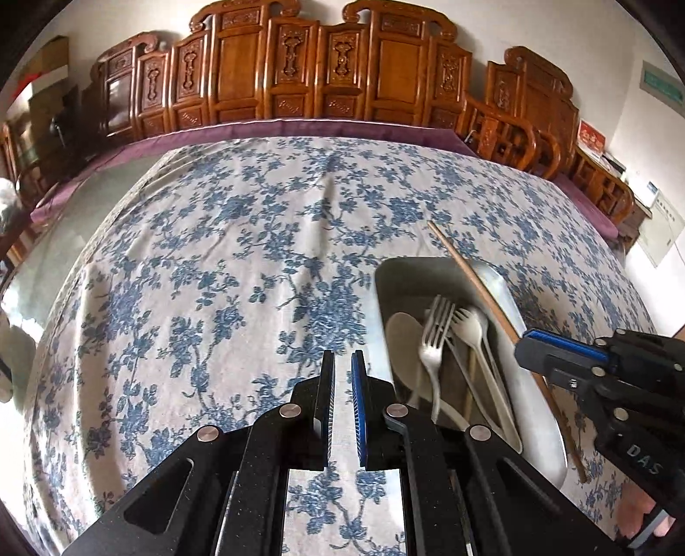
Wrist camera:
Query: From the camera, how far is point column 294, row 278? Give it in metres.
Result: 0.256
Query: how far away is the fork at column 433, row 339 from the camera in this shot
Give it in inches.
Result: 7.6
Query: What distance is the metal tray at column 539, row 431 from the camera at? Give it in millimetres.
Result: 136
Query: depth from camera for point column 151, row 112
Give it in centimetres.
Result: 87.6
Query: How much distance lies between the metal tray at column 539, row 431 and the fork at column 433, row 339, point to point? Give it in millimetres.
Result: 119
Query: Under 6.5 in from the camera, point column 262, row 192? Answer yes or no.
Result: No.
